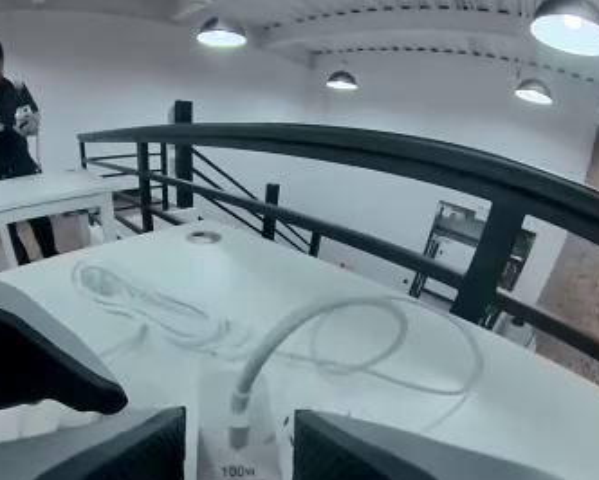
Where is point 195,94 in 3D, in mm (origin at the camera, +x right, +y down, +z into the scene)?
(-1515, -2307, 3836)

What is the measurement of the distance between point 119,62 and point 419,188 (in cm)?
497.6

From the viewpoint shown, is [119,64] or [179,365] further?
[119,64]

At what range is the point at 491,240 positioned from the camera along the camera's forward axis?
460mm

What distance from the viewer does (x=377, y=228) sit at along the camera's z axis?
5.094 m

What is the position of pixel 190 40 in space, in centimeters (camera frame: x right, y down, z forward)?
(-147.7, -305.1, 345.9)

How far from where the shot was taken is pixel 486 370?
0.268m

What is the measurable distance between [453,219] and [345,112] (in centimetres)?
288.9

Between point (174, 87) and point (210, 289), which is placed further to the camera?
point (174, 87)

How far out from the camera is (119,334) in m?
0.216

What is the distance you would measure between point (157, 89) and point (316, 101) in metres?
3.350

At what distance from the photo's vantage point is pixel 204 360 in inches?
8.41

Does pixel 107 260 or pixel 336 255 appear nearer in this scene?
pixel 107 260

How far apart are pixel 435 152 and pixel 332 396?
478 mm

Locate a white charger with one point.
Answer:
(239,466)

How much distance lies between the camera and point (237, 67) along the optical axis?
4.205 m

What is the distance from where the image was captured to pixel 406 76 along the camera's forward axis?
467.5 centimetres

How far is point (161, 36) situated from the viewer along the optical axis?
3.125 m
